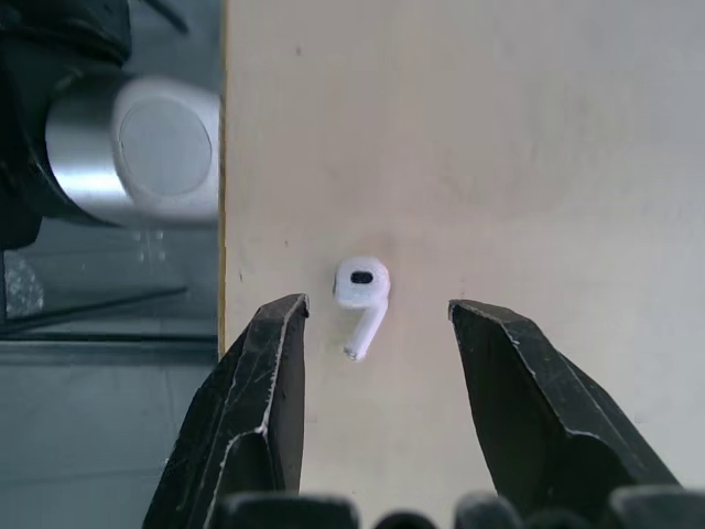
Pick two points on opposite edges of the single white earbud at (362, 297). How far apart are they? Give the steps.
Real size ≈ 3.2 cm
Endpoints: (362, 256), (362, 358)
Size in pixels = 358 − 256 = 102 px
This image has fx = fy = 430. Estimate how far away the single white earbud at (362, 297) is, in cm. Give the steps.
Distance = focal length × real size / size in pixels = 430 × 3.2 / 102 = 13.5 cm
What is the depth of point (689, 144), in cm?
13.5
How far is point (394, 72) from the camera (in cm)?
12.5
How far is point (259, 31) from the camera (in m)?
0.121
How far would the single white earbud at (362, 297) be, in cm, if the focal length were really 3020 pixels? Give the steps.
Distance = focal length × real size / size in pixels = 3020 × 3.2 / 102 = 94.7 cm
